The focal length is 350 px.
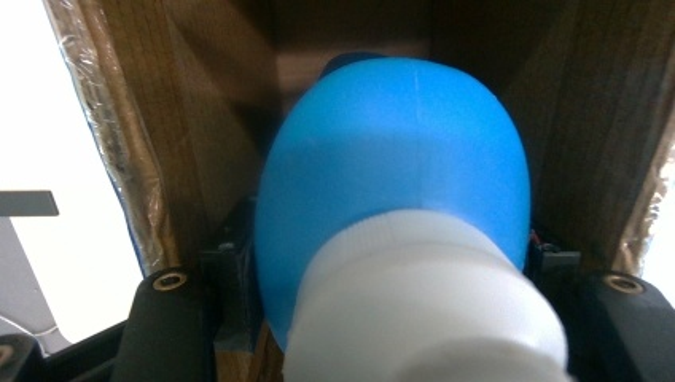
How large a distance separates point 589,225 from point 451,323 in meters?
0.04

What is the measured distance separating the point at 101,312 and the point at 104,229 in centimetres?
8.4

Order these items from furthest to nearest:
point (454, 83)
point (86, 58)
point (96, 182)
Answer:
point (96, 182), point (454, 83), point (86, 58)

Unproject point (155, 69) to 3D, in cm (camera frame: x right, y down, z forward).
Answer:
(-3.2, -2.2, 6.1)

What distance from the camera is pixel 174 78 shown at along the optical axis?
0.07 meters

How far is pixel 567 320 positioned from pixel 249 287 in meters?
0.07

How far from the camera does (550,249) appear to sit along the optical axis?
0.07 metres

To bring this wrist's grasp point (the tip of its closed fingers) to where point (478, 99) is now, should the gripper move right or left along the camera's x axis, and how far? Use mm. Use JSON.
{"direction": "right", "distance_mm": 20}

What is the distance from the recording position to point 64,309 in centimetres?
29.4

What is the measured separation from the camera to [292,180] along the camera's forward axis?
0.234 ft

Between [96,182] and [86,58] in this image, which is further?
[96,182]

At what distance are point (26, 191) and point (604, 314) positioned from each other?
336 millimetres

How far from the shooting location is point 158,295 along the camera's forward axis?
0.210 feet

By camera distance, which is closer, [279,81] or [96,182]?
[279,81]

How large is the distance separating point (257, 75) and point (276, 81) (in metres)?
0.05

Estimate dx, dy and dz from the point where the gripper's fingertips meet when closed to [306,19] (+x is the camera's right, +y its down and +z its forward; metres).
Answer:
(-0.028, -0.106, 0.085)

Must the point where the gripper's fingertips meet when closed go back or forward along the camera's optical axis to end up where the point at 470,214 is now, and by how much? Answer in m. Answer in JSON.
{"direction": "back", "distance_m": 0.045}

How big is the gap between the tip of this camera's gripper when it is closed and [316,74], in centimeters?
12.6

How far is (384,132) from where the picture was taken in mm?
67

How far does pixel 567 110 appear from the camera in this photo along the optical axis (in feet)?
0.27

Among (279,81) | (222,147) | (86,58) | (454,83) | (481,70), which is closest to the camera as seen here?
(86,58)

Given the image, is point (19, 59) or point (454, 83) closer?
point (454, 83)

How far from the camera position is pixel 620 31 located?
0.07m

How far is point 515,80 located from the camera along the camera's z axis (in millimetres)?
93

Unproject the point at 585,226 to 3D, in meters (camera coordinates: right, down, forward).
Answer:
(0.049, 0.007, 0.068)

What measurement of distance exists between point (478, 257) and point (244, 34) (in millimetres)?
114

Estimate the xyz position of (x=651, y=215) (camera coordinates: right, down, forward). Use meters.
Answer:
(0.051, 0.004, 0.056)
